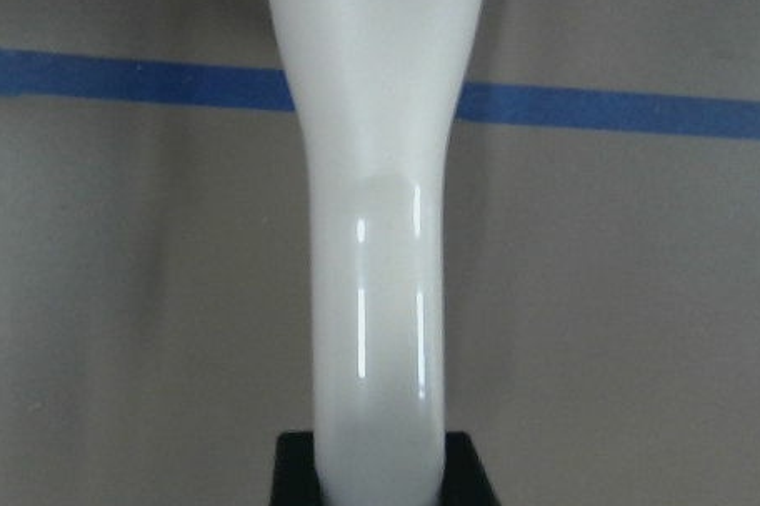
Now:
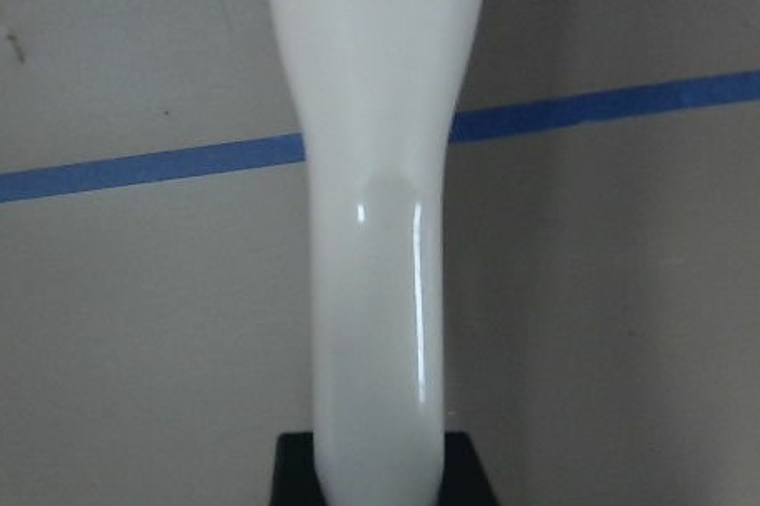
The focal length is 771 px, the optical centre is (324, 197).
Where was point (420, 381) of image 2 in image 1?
moved
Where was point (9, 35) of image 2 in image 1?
out of view
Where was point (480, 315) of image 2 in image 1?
out of view
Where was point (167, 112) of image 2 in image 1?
out of view
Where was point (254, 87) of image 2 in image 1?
out of view
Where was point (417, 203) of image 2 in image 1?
moved
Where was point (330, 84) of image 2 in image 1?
moved
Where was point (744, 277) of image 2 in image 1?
out of view
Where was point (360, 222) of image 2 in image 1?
moved
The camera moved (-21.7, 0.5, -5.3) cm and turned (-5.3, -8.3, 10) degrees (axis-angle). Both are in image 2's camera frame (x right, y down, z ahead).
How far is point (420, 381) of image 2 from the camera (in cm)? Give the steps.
Match in image 1: it moved, so can't triangulate
Depth by eye ≈ 13.7 cm
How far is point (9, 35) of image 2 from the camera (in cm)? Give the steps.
Match in image 1: out of view, so can't triangulate
Depth by eye ≈ 23.0 cm
